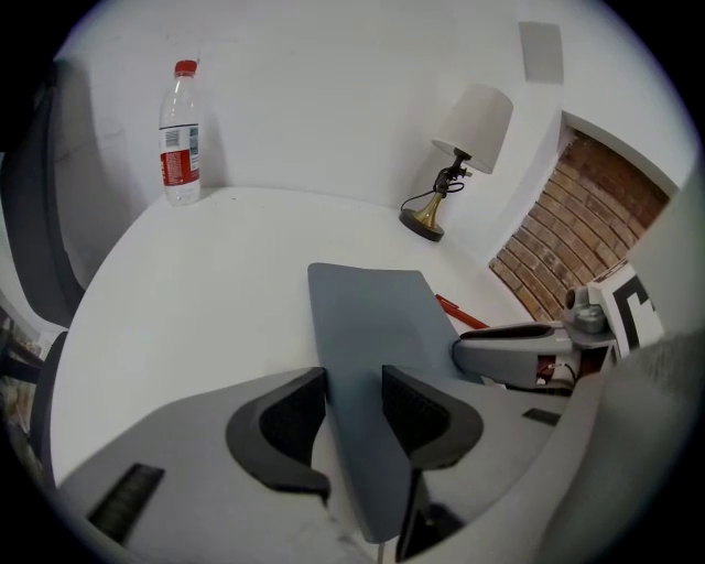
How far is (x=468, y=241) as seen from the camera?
57.6 centimetres

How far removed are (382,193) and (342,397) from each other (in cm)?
48.0

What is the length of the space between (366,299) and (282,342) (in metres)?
0.083

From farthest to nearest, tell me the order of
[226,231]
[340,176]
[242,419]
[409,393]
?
[340,176]
[226,231]
[409,393]
[242,419]

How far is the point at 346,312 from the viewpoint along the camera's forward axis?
14.3 cm

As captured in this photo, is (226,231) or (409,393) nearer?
(409,393)

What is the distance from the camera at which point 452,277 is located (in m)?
0.295

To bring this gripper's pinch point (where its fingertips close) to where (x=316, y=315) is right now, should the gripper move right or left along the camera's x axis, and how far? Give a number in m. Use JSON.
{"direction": "left", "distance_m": 0.041}

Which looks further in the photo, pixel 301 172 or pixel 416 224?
pixel 416 224

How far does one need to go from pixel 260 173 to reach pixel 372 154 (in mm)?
266

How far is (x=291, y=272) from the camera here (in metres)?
0.173

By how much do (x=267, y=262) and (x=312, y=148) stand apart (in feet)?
0.971

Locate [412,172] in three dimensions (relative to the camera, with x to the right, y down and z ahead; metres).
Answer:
(0.166, -0.314, 0.414)

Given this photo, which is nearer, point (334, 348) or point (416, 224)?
point (334, 348)

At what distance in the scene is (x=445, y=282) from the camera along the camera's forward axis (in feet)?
0.881

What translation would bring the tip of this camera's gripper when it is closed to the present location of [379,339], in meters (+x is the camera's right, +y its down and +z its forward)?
(0.013, -0.003, 0.028)

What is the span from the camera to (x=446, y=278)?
0.927 feet

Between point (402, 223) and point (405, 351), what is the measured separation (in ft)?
1.178

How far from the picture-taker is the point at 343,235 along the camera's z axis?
0.871ft

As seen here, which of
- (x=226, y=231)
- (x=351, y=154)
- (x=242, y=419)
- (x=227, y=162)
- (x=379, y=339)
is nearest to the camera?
(x=242, y=419)

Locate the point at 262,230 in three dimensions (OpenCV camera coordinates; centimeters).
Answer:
(-12.9, -7.0, 20.9)

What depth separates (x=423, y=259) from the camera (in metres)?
0.303

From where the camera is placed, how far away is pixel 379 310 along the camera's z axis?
154mm

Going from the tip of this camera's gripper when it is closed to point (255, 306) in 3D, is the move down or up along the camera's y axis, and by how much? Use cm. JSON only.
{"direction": "up", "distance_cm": 3.1}

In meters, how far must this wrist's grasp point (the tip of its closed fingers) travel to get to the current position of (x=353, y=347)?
0.021

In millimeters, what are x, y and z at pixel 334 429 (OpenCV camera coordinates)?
(-15, 109, 98)

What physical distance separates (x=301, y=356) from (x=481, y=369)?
144 millimetres
